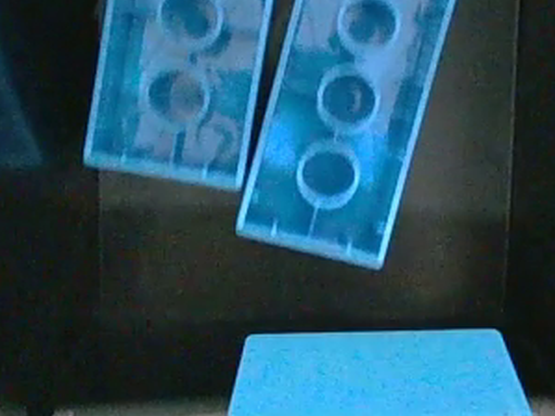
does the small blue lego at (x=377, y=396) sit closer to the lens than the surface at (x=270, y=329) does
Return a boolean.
True
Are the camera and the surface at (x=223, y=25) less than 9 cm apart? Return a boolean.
False
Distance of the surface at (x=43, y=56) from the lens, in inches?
5.3
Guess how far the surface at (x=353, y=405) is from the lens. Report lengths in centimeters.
7.3
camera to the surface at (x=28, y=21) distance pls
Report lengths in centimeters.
12.8
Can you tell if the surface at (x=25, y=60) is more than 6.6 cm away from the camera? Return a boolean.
True
